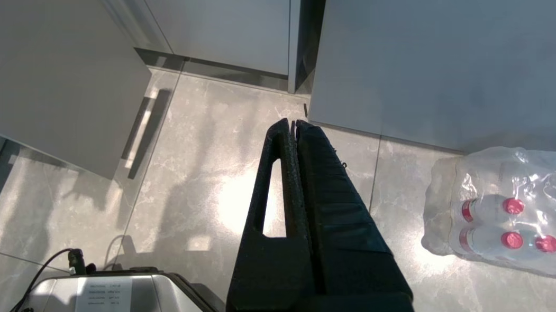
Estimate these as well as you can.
Q1. Camera-to-point <412, 141> range?
A1. 84.7 centimetres

Q2. Report the depth difference of point <147, 239> with respect to point <181, 292>.
A2. 26.4 centimetres

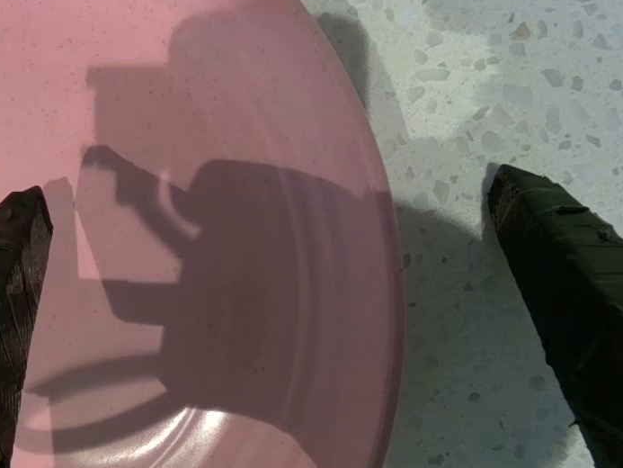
Q3. Camera-to-point <296, 95> range?
A3. 12.7 centimetres

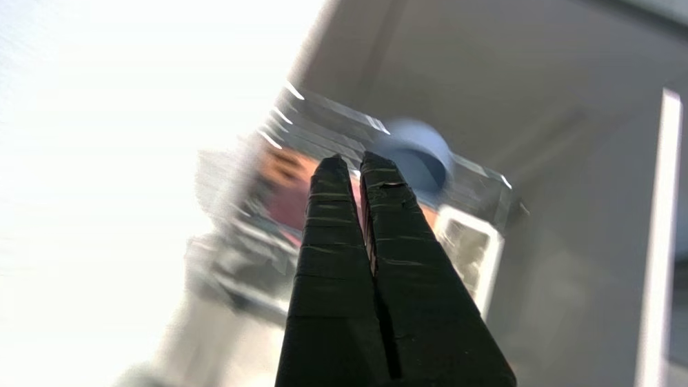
Q4. Camera-to-point <234, 63> range?
A4. 22.0 centimetres

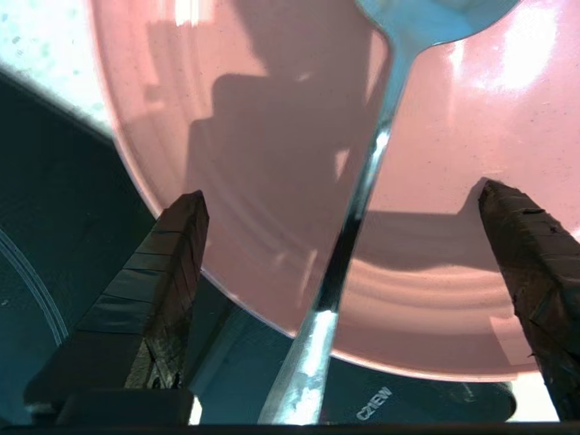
Q5. Camera-to-point <459, 405> range?
A5. 15.2 centimetres

